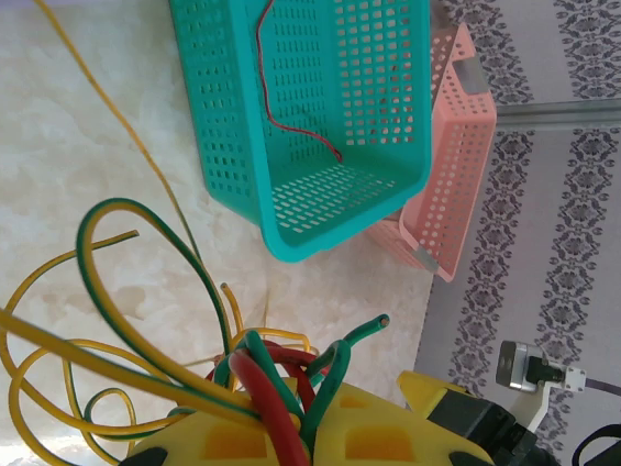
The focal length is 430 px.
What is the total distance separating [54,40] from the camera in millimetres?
271

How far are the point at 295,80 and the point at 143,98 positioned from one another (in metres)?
0.170

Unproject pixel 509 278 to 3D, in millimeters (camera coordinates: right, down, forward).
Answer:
(365, 84, 793)

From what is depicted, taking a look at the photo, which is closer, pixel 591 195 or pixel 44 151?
pixel 44 151

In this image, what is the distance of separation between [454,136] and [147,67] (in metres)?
0.544

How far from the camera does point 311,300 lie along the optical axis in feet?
1.683

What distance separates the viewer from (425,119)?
0.456 m

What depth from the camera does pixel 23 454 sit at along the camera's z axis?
28.1cm

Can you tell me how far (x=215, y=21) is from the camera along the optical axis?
0.277m

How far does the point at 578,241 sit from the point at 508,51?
0.339 meters

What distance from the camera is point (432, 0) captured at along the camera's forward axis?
60.9 cm

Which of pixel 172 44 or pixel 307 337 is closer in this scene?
pixel 172 44

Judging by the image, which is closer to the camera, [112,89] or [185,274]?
[112,89]

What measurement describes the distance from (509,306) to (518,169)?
25.9 cm

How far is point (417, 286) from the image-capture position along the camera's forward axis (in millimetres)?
742

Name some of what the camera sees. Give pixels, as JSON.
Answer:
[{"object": "thin red cable", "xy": [265, 86]}]

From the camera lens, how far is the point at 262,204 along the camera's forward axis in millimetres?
282

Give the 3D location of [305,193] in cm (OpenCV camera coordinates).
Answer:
(-0.5, -3.6, 40.8)
